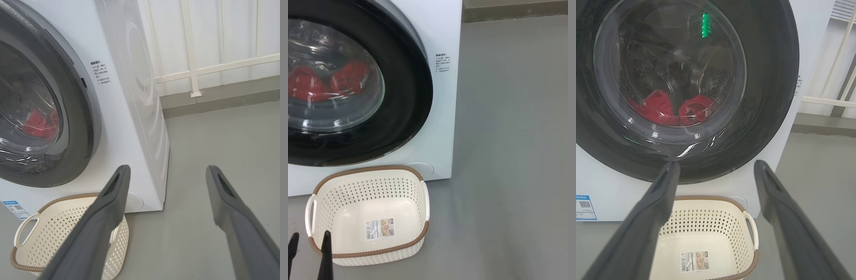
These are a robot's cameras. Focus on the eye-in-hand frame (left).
**Question:** Between the white railing at (263, 58) and the spot at pixel (169, 163), what's the distance (mm)? Digits only.
**Answer:** 937

**Question:** how far is it the spot at pixel (155, 47) to the spot at pixel (16, 143)
Answer in mm. Digits only.
**Answer:** 1015

**Question:** Estimate the camera's range to the white railing at (263, 58). Answer in mm. Digits only.
**Answer:** 1144

**Question:** What depth would a depth sensor at the camera report for the spot at pixel (136, 17) (mm)? Digits only.
**Answer:** 609

